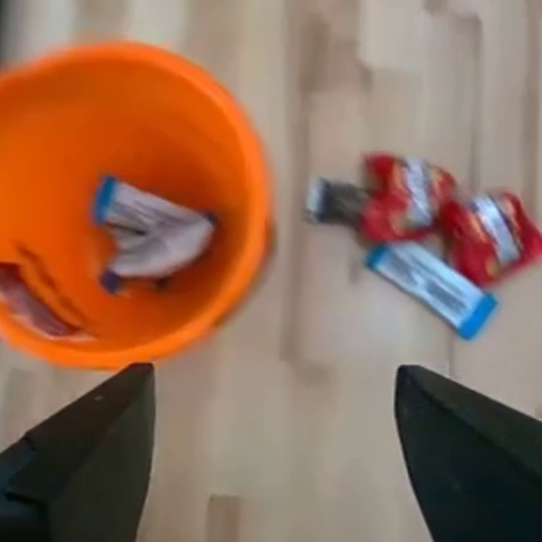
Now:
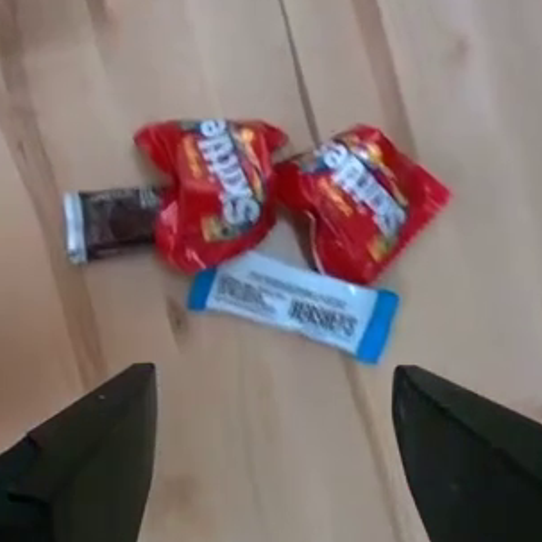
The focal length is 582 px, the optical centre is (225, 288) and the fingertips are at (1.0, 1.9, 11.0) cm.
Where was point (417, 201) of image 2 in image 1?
[528, 248]
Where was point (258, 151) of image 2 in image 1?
[441, 187]
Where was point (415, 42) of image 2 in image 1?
out of view
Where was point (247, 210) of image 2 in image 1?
[423, 217]
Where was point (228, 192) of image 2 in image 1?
[414, 204]
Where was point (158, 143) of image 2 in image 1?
[380, 165]
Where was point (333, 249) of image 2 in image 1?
[465, 258]
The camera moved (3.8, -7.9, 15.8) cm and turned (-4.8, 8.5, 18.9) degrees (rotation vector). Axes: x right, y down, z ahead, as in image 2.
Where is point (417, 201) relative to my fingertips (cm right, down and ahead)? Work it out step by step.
In image 1: (528, 248)
Lens distortion: small
With the camera's turn undone = (528, 248) rotated by (4.8, -8.5, -18.9) degrees = (395, 125)
Parallax in y = 125 - 201 = -76 px
Pixels from centre = 125 - 288 = -163 px
Depth = (focal length * move down - pixels from centre * move ahead) / parallax = (582 * (-7.9) - (-163) * 15.8) / (-76) = (-4597.8 - (-2575.4)) / (-76) = -2022.4 / (-76) = 26.6 cm
Right of the camera = (x - centre x) * depth / focal length = (417 - 225) * 26.6 / 582 = 8.8 cm
Down from the camera = (y - centre y) * depth / focal length = (201 - 288) * 26.6 / 582 = -4.0 cm
From the fingertips = (right, down, depth) - fingertips = (8.8, -4.0, 26.6) - (1.0, 1.9, 11.0) = (7.8, -5.9, 15.6) cm
Between the fingers? no
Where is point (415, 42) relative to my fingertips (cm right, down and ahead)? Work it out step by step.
In image 1: out of view, so can't triangulate
Estimated depth ~ 27.1 cm
Right of the camera ~ 9.0 cm
Down from the camera ~ -11.6 cm
From the fingertips = (right, down, depth) - fingertips = (9.0, -11.6, 27.1) - (1.0, 1.9, 11.0) = (8.0, -13.5, 16.1) cm
Between the fingers? no
